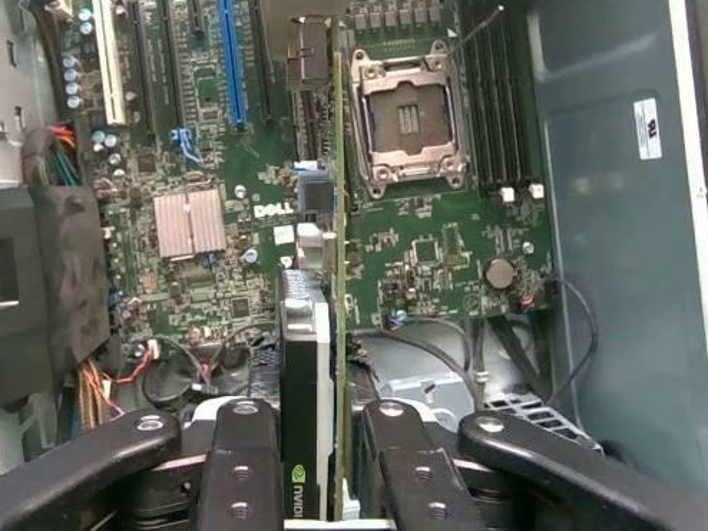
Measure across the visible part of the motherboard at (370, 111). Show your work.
True size ≈ 30.8 cm
Opposite edges: (89, 158), (529, 86)
Size in pixels = √((529 - 89)² + (158 - 86)²) = 446 px
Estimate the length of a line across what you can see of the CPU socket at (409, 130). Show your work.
True size ≈ 8.4 cm
Opposite edges: (400, 58), (415, 179)
Size in pixels = √((415 - 400)² + (179 - 58)²) = 122 px
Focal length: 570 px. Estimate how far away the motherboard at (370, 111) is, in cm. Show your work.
Distance = focal length · true size / size in pixels = 570 · 30.8 / 446 = 39.4 cm
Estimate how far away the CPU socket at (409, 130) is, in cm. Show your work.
Distance = focal length · true size / size in pixels = 570 · 8.4 / 122 = 39.2 cm
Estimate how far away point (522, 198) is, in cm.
38.6
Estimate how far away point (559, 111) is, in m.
0.368
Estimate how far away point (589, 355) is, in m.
0.363
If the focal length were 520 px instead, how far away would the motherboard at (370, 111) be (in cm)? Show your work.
Distance = focal length · true size / size in pixels = 520 · 30.8 / 446 = 35.9 cm
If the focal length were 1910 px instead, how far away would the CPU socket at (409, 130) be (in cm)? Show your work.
Distance = focal length · true size / size in pixels = 1910 · 8.4 / 122 = 131.5 cm
